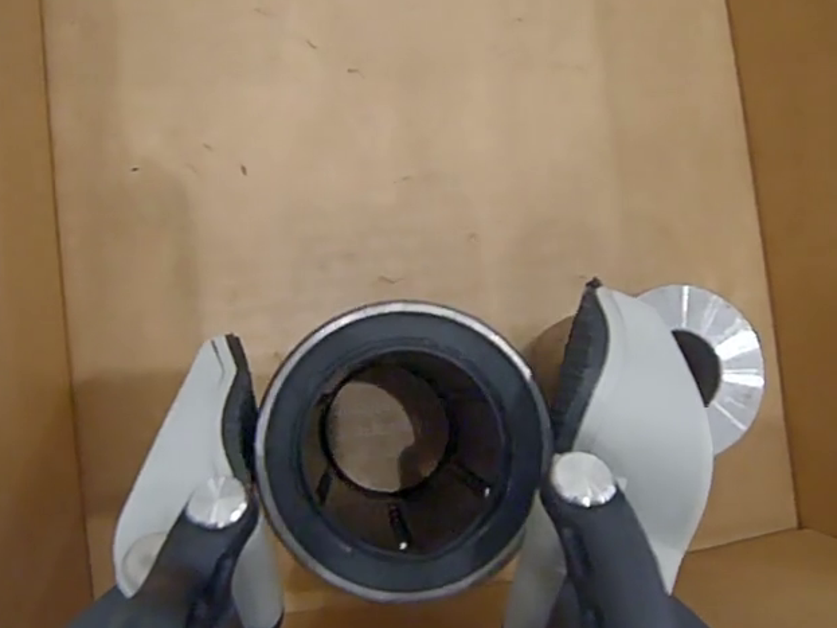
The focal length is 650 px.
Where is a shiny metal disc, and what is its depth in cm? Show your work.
Pixel: (695, 312)
Edges: (683, 284), (750, 423)
Span in pixels = √((750 - 683)² + (423 - 284)²) = 154 px
Real span ≈ 3.3 cm
Distance = focal length × real span / span in pixels = 650 × 3.3 / 154 = 13.9 cm
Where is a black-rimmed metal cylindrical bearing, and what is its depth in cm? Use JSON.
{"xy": [403, 430], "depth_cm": 17.3}
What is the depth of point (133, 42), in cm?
17.5
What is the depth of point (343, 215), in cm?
17.9
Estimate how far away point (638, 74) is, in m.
0.191
